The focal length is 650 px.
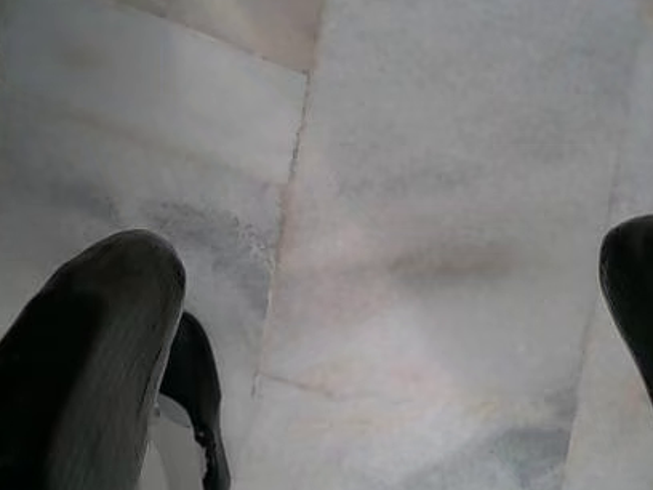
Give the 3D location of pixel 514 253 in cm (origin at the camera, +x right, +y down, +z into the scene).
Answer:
(18.7, 0.9, 66.1)

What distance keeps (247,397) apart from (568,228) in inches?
14.30

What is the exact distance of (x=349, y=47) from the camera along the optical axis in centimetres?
64.9

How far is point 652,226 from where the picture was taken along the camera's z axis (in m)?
0.096

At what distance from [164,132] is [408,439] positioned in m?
0.385

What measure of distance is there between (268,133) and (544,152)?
10.96 inches

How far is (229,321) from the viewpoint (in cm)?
62.4

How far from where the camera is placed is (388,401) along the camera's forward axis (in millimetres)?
640

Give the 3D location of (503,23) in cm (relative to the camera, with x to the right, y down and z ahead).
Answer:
(17.6, -22.2, 66.8)

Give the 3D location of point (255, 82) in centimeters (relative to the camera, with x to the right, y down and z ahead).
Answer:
(-7.0, -15.8, 63.6)

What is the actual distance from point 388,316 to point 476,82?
0.249 meters

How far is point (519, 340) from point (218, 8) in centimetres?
44.2

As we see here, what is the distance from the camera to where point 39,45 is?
24.32 inches

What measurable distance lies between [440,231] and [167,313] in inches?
22.66

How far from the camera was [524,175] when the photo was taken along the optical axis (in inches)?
26.18

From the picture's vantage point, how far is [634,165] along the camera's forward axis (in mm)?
681

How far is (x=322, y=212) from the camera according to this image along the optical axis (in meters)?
0.639

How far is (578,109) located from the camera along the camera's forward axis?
2.213 feet
